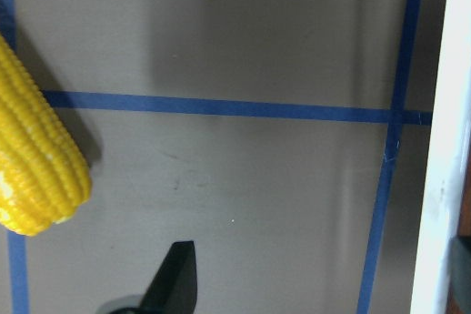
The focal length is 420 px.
With respect to the gripper tips, the lateral displacement of the corn is 15.0cm left.
The axial distance from the jaws to the corn is 7.5cm.
